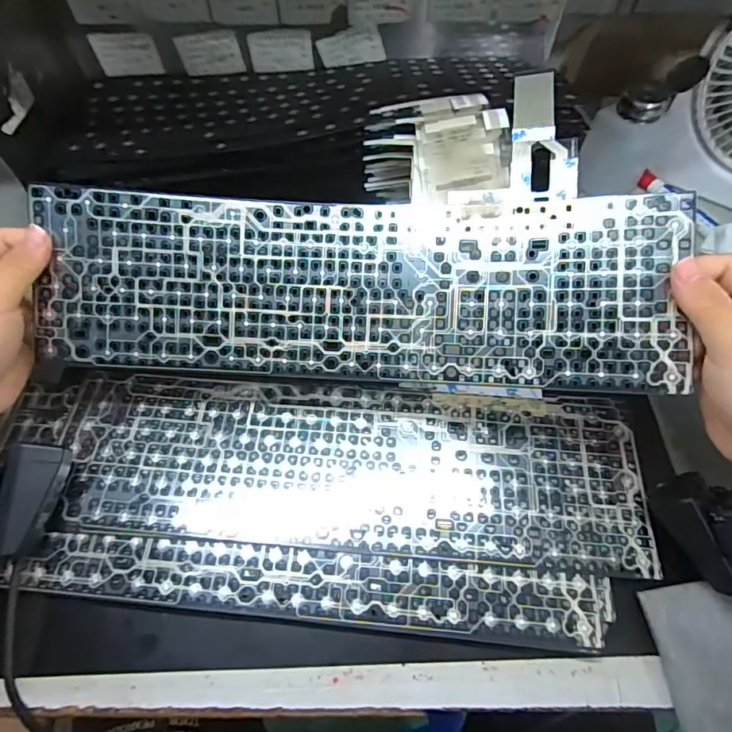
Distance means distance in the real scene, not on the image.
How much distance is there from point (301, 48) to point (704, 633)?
578mm

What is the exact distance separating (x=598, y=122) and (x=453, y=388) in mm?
324

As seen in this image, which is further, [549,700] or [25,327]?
[25,327]

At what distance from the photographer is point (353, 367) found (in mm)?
331

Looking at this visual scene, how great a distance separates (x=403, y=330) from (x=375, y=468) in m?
0.101

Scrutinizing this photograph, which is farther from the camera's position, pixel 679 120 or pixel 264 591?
pixel 679 120

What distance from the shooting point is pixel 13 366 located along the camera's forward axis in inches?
12.70

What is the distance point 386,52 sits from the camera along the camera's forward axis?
469 millimetres

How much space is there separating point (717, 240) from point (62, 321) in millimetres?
560

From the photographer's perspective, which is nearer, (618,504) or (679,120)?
(618,504)

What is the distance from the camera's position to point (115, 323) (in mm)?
333

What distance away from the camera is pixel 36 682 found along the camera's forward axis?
29.1cm

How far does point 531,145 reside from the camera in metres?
0.319

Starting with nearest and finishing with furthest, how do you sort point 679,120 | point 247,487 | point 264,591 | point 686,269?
point 686,269 → point 264,591 → point 247,487 → point 679,120

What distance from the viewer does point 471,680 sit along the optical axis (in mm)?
291

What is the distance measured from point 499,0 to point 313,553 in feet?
1.664

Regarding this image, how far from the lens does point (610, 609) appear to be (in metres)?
0.301

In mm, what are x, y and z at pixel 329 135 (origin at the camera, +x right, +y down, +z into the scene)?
(-30, -194, 401)

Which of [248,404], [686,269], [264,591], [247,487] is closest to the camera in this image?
[686,269]

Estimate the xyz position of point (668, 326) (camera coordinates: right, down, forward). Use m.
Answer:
(0.180, -0.023, 0.284)

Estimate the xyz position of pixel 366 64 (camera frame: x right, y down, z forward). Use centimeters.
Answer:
(0.0, -29.8, 47.1)

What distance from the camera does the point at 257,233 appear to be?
0.334 metres

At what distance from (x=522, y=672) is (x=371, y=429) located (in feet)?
0.596
